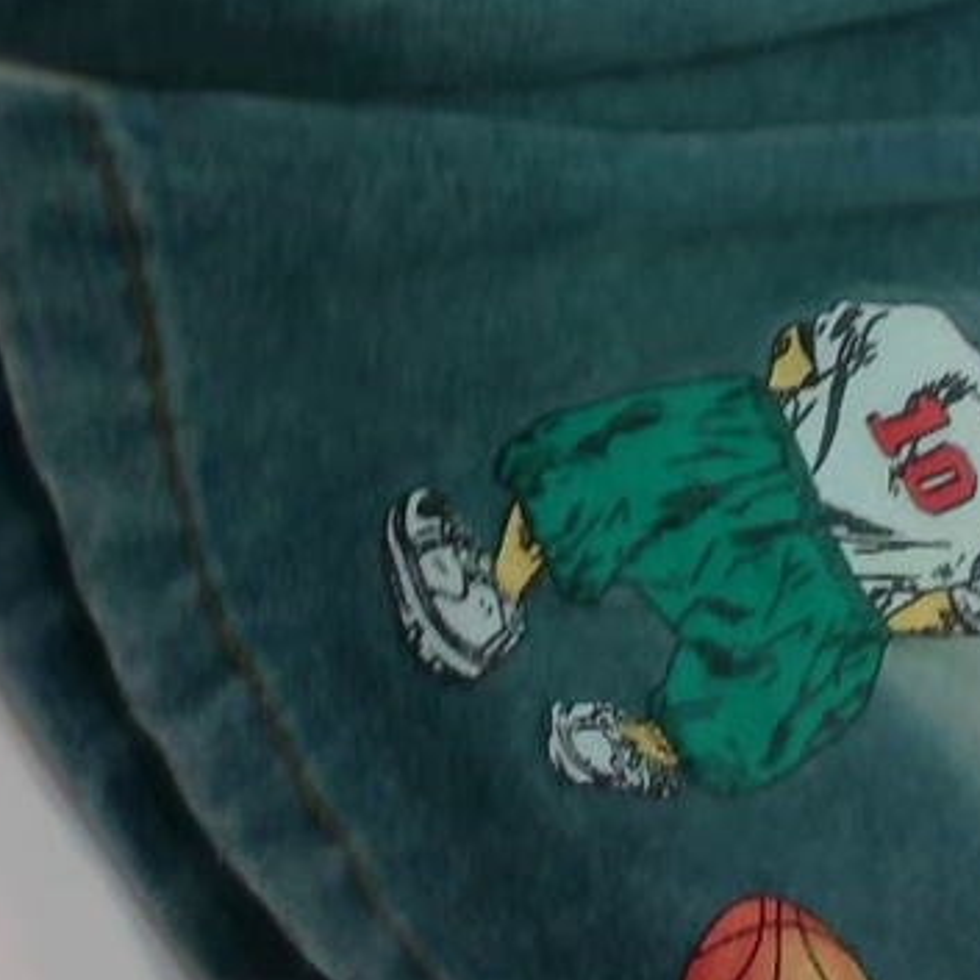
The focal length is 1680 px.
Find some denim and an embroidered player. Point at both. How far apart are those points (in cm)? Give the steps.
Denim: pixel (506, 95), depth ~ 24.5 cm
Embroidered player: pixel (803, 514), depth ~ 25.9 cm
Gap in the image plane ~ 7.6 cm
Depth gap = 25.9 - 24.5 = 1.4 cm
Total distance = sqrt(gap in the image plane**2 + depth gap**2) = sqrt(7.6**2 + 1.4**2) = 7.7 cm
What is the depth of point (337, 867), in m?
0.188
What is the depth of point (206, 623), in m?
0.190
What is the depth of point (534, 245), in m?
0.234
